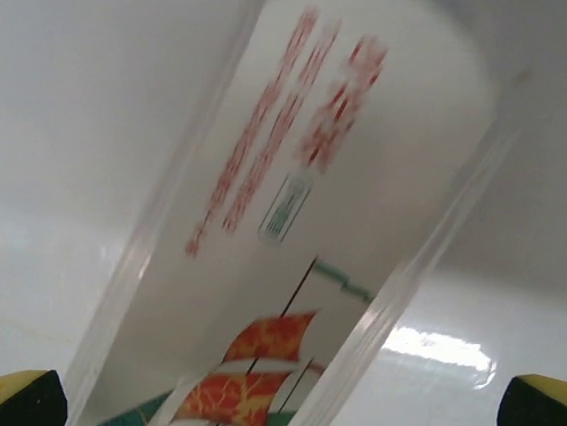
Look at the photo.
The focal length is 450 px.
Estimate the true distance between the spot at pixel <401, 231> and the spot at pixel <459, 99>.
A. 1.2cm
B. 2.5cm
B. 2.5cm
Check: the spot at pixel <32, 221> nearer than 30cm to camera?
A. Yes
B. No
A. Yes
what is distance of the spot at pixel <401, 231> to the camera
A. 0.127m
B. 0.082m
B. 0.082m
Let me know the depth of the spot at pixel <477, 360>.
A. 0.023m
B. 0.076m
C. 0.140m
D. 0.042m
C. 0.140m
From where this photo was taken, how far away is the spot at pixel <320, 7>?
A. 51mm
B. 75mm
B. 75mm
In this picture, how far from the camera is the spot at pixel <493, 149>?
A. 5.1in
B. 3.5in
A. 5.1in
